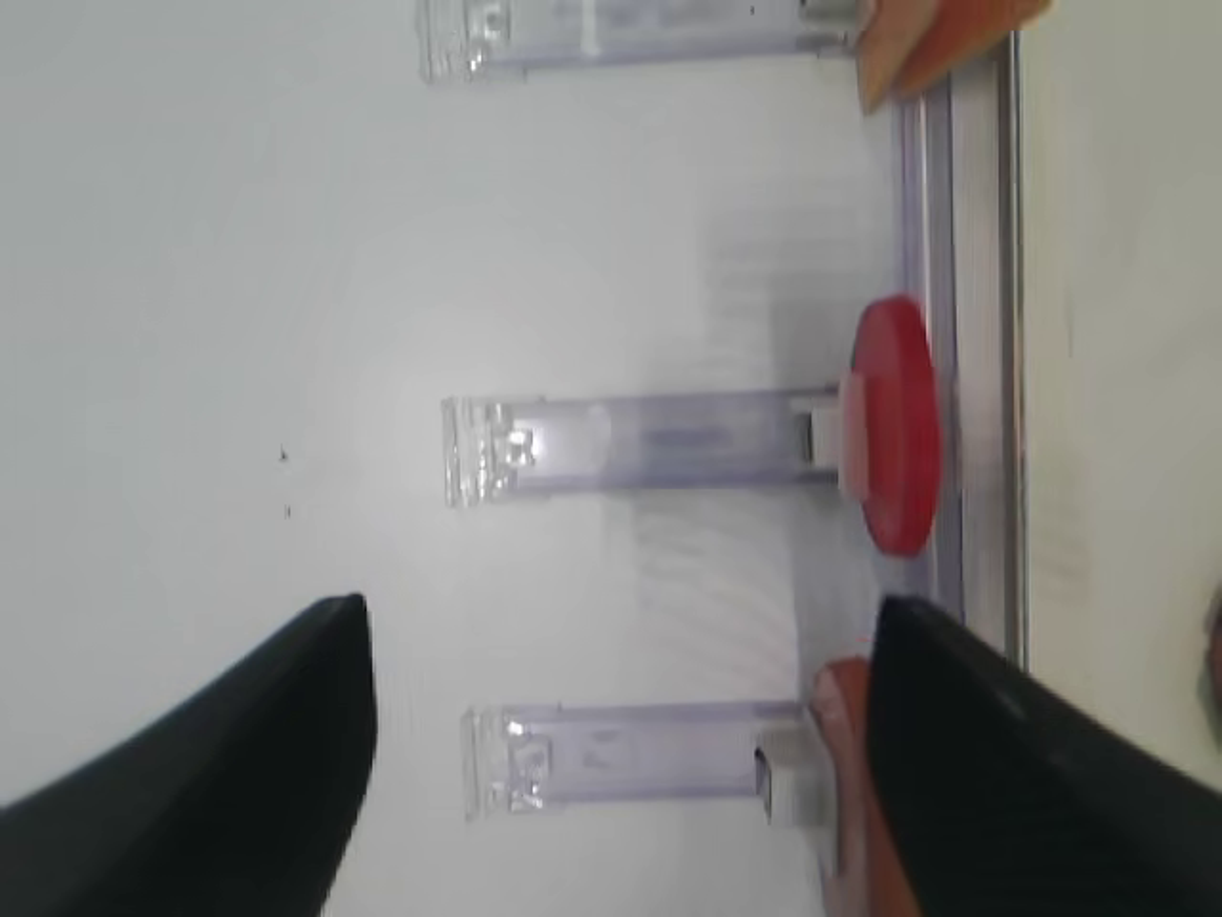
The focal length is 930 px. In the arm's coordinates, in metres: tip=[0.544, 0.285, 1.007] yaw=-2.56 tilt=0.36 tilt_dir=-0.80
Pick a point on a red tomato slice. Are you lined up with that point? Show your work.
Red tomato slice: pixel (898, 449)
Where the gripper would land: (652, 479)
Error right in the picture ~ 0.072 m
Error up in the picture ~ 0.015 m
Picture right, in the arm's axes = (cos(yaw), sin(yaw)) = (cos(-2.56), sin(-2.56)) = (-0.836, -0.549)
Picture up, in the arm's axes = (-sin(yaw), cos(yaw)) = (0.549, -0.836)
Move = error right * picture right + error up * picture up = 0.072 * (-0.836, -0.549) + 0.015 * (0.549, -0.836) = (-0.052, -0.052) m
New position = tip + move = (0.544, 0.285) + (-0.052, -0.052) = (0.492, 0.233) m
Distance to move = sqrt((-0.052)**2 + (-0.052)**2) = 0.074 m
Lined up (within 0.02 m)? 0.074 >= 0.02, so no
